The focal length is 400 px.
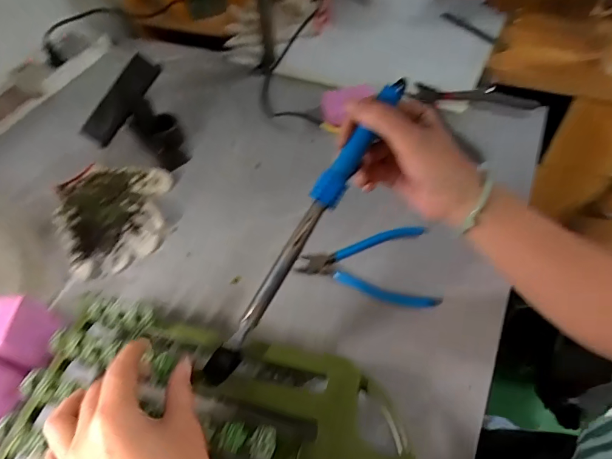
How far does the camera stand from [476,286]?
43.8 centimetres

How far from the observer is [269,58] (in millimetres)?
756

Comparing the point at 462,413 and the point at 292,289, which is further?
the point at 292,289

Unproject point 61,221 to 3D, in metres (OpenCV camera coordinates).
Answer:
(-0.318, -0.010, 0.526)

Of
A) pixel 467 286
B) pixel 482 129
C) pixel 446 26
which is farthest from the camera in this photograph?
pixel 446 26

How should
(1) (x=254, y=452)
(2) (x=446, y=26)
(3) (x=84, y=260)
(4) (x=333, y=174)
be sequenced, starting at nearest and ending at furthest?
(1) (x=254, y=452) < (4) (x=333, y=174) < (3) (x=84, y=260) < (2) (x=446, y=26)

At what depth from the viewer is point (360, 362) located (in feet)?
1.263

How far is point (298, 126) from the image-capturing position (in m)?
0.596

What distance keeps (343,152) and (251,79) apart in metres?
0.429

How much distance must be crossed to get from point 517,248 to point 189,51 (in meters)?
0.753

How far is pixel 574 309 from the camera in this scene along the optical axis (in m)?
0.346

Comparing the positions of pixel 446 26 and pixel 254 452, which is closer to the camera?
pixel 254 452

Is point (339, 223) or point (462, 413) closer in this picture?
point (462, 413)

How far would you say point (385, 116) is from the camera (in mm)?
312

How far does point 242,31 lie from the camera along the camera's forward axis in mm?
786

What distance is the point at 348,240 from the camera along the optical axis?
20.09 inches

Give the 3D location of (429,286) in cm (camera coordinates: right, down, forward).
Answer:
(13.1, 6.1, 42.8)

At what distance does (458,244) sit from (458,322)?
0.092 m

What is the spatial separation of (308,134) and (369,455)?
1.388 ft

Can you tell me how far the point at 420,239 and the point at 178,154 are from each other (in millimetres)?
372

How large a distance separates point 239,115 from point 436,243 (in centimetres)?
37.5

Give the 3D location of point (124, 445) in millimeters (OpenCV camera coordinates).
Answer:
(-103, 123, 230)

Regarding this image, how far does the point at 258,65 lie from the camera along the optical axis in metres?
0.744
